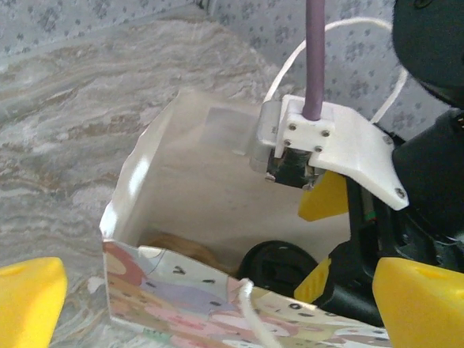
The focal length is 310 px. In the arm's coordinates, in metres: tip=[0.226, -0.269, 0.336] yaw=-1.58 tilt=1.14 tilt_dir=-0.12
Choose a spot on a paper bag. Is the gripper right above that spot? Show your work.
Paper bag: at (165, 304)
Spot straight below the gripper: below the image
Error right in the image ≈ -0.005 m
Error up in the image ≈ 0.023 m
Image right, in the arm's axes = (cos(yaw), sin(yaw)) = (cos(-1.58), sin(-1.58)) = (-0.009, -1.000)
Image up, in the arm's axes = (-sin(yaw), cos(yaw)) = (1.000, -0.009)
Move = error right · image right + error up · image up = -0.005 · (-0.009, -1.000) + 0.023 · (1.000, -0.009) = (0.023, 0.005) m
Target = tip + move = (0.226, -0.269) + (0.023, 0.005) = (0.249, -0.264) m
Length of the move = √(0.023² + 0.005²) = 0.024 m
Lined up (within 0.02 m)? 0.024 ≥ 0.02, so no
